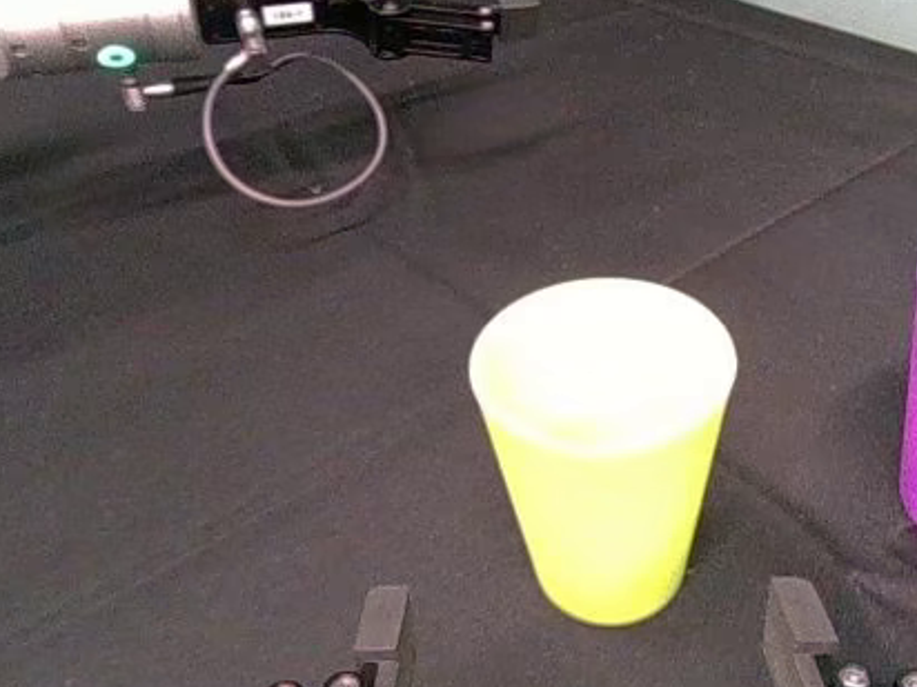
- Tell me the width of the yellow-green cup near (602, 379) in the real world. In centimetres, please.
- 5.5 cm
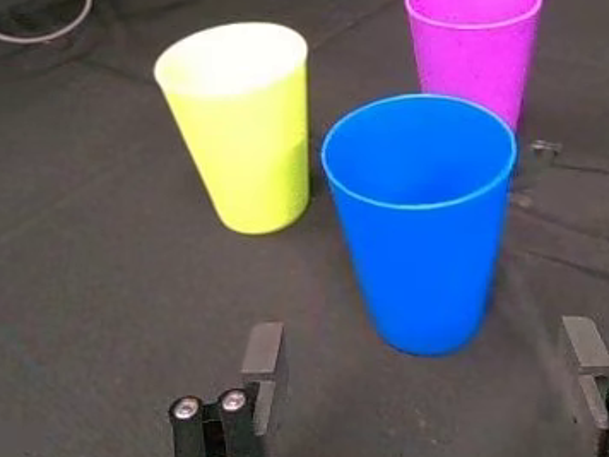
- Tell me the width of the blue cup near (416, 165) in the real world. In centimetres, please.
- 5.4 cm
